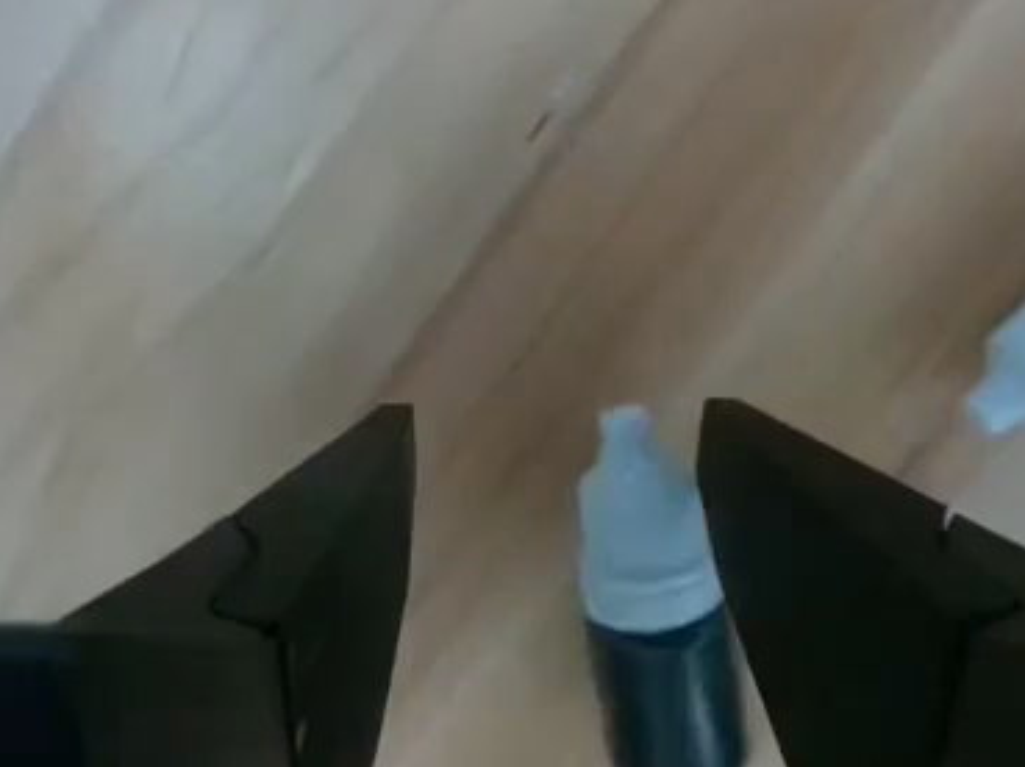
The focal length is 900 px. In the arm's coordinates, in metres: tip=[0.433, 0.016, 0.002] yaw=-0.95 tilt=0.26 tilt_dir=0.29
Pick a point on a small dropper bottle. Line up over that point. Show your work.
Small dropper bottle: pixel (648, 607)
Where the gripper would land: (551, 411)
Error right in the image ≈ 0.009 m
Error up in the image ≈ -0.021 m
Image right, in the arm's axes = (cos(yaw), sin(yaw)) = (cos(-0.95), sin(-0.95)) = (0.582, -0.813)
Image up, in the arm's axes = (-sin(yaw), cos(yaw)) = (0.813, 0.582)
Move = error right * image right + error up * image up = 0.009 * (0.582, -0.813) + (-0.021) * (0.813, 0.582) = (-0.012, -0.020) m
Goal = tip + move = (0.433, 0.016) + (-0.012, -0.020) = (0.421, -0.004) m
Length of the move = sqrt((-0.012)^2 + (-0.020)^2) = 0.023 m
Lined up before the move (within 0.02 m)? 0.023 >= 0.02, so no
